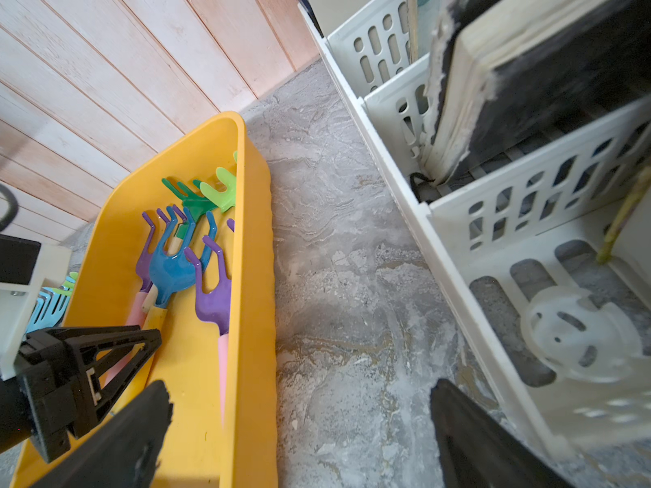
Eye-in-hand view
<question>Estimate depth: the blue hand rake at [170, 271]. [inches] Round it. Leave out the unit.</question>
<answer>12</answer>
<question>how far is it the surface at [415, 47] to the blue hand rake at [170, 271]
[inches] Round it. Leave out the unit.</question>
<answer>12</answer>
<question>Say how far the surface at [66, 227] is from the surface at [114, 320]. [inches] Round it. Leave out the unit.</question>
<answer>18</answer>
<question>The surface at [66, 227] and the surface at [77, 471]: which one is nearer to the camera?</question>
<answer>surface at [77, 471]</answer>
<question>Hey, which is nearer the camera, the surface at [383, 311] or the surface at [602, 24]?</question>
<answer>surface at [602, 24]</answer>
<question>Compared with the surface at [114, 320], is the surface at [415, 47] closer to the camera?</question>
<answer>yes</answer>
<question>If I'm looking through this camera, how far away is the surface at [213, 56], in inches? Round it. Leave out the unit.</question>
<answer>15</answer>
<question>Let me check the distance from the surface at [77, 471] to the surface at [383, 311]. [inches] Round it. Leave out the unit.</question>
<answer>7</answer>
